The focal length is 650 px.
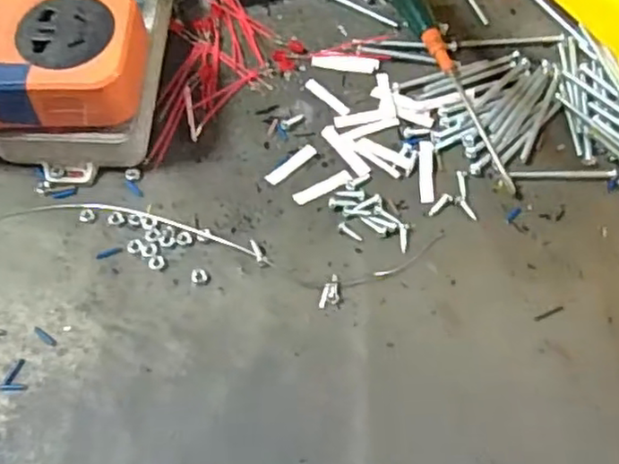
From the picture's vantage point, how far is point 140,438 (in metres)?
0.27

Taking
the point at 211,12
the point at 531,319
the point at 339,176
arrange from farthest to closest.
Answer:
the point at 211,12 → the point at 339,176 → the point at 531,319

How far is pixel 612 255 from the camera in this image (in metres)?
0.31

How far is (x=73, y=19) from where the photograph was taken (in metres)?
0.28

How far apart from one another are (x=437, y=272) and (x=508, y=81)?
116 mm

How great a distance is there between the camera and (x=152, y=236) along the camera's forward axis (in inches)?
12.16

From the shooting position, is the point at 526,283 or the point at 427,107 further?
the point at 427,107

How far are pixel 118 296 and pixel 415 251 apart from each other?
138mm

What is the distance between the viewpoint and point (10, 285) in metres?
0.30

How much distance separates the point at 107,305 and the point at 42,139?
8.3 cm

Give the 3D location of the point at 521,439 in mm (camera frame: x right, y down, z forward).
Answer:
(87, 84, 273)

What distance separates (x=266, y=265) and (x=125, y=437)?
0.308ft

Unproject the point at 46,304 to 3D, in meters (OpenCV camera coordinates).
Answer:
(-0.119, 0.032, 0.295)

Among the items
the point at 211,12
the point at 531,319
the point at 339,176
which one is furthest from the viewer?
the point at 211,12

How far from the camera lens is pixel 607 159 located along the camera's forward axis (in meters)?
0.33

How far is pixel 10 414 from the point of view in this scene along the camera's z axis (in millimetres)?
276

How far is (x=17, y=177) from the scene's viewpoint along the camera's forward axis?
0.32 meters

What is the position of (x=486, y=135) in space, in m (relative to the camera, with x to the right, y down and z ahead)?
(0.089, -0.049, 0.329)

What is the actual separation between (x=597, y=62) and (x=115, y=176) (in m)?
0.26

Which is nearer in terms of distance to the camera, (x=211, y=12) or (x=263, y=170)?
(x=263, y=170)

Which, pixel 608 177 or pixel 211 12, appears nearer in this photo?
pixel 608 177

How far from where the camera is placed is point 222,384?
0.28m
